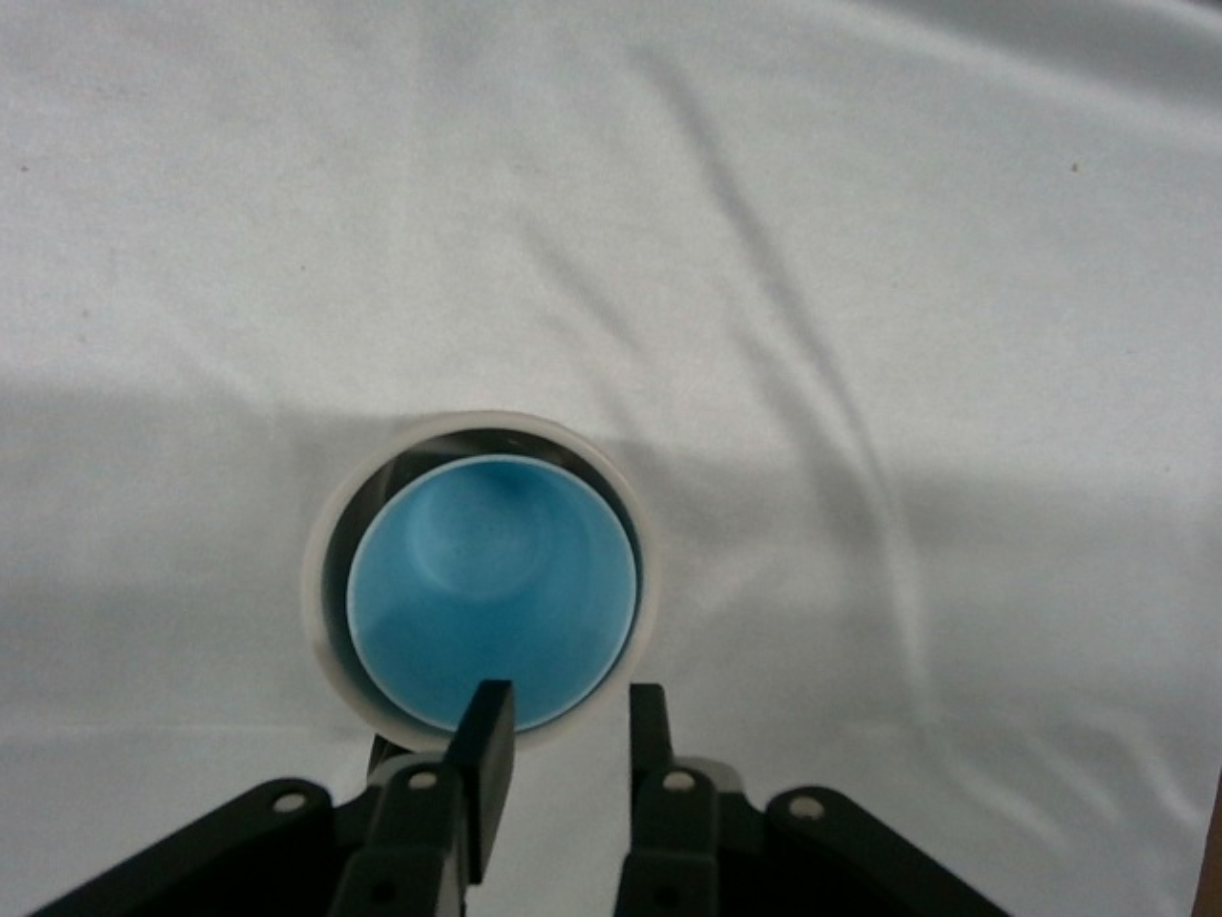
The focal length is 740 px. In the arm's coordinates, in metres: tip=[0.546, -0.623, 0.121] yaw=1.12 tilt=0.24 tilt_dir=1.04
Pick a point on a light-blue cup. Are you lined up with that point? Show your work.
Light-blue cup: pixel (482, 553)
Spot straight below the gripper: (525, 627)
Gap right in the image ≈ -0.012 m
Gap up in the image ≈ 0.020 m
Image right, in the arm's axes = (cos(yaw), sin(yaw)) = (cos(1.12), sin(1.12)) = (0.436, 0.900)
Image up, in the arm's axes = (-sin(yaw), cos(yaw)) = (-0.900, 0.436)
Move = gap right × image right + gap up × image up = -0.012 × (0.436, 0.900) + 0.020 × (-0.900, 0.436) = (-0.023, -0.002) m
Target = tip + move = (0.546, -0.623) + (-0.023, -0.002) = (0.523, -0.625) m
Length of the move = √((-0.023)² + (-0.002)²) = 0.023 m
Lined up (within 0.02 m)? 0.023 ≥ 0.02, so no
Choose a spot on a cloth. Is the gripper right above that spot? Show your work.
Cloth: pixel (863, 272)
Spot straight below the gripper: (525, 627)
Gap right in the image ≈ 0.147 m
Gap up in the image ≈ 0.124 m
Image right, in the arm's axes = (cos(yaw), sin(yaw)) = (cos(1.12), sin(1.12)) = (0.436, 0.900)
Image up, in the arm's axes = (-sin(yaw), cos(yaw)) = (-0.900, 0.436)
Move = gap right × image right + gap up × image up = 0.147 × (0.436, 0.900) + 0.124 × (-0.900, 0.436) = (-0.048, 0.186) m
Target = tip + move = (0.546, -0.623) + (-0.048, 0.186) = (0.498, -0.437) m
Length of the move = √((-0.048)² + 0.186²) = 0.192 m
Lined up (within 0.02 m)? 0.192 ≥ 0.02, so no
